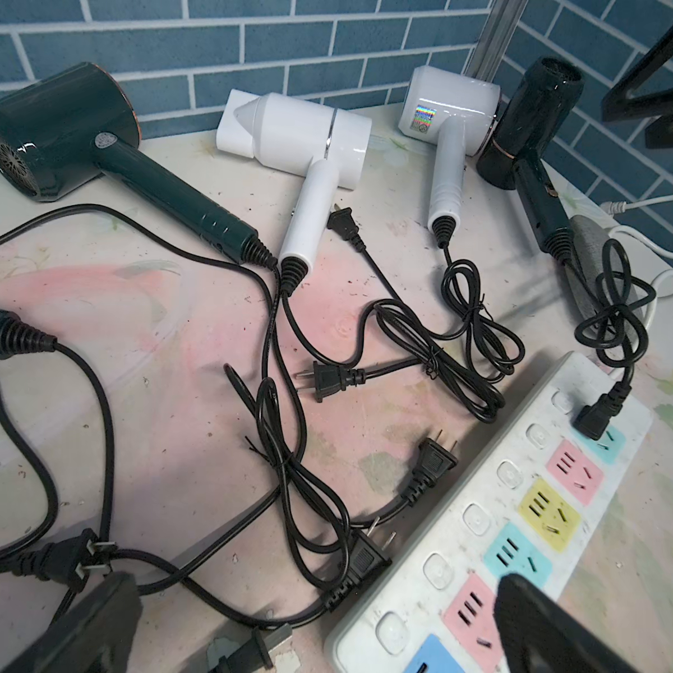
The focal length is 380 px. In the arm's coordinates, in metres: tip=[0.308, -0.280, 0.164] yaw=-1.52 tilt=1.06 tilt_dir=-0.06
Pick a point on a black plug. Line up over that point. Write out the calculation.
Black plug: at (594, 419)
Going straight down, the gripper lands at: (270, 605)
Error right in the image ≈ 0.225 m
Error up in the image ≈ 0.106 m
Image right, in the arm's axes = (cos(yaw), sin(yaw)) = (cos(-1.52), sin(-1.52)) = (0.051, -0.999)
Image up, in the arm's axes = (-sin(yaw), cos(yaw)) = (0.999, 0.051)
Move = error right × image right + error up × image up = 0.225 × (0.051, -0.999) + 0.106 × (0.999, 0.051) = (0.117, -0.219) m
Target = tip + move = (0.308, -0.280) + (0.117, -0.219) = (0.425, -0.499) m
Distance to move = √(0.117² + (-0.219)²) = 0.248 m
Lined up already (within 0.02 m)? 0.248 ≥ 0.02, so no
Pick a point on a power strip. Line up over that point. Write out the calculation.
Power strip: at (519, 515)
Going straight down, the gripper lands at: (270, 605)
Error right in the image ≈ 0.152 m
Error up in the image ≈ 0.044 m
Image right, in the arm's axes = (cos(yaw), sin(yaw)) = (cos(-1.52), sin(-1.52)) = (0.051, -0.999)
Image up, in the arm's axes = (-sin(yaw), cos(yaw)) = (0.999, 0.051)
Move = error right × image right + error up × image up = 0.152 × (0.051, -0.999) + 0.044 × (0.999, 0.051) = (0.052, -0.150) m
Target = tip + move = (0.308, -0.280) + (0.052, -0.150) = (0.360, -0.430) m
Distance to move = √(0.052² + (-0.150)²) = 0.159 m
Lined up already (within 0.02 m)? 0.159 ≥ 0.02, so no
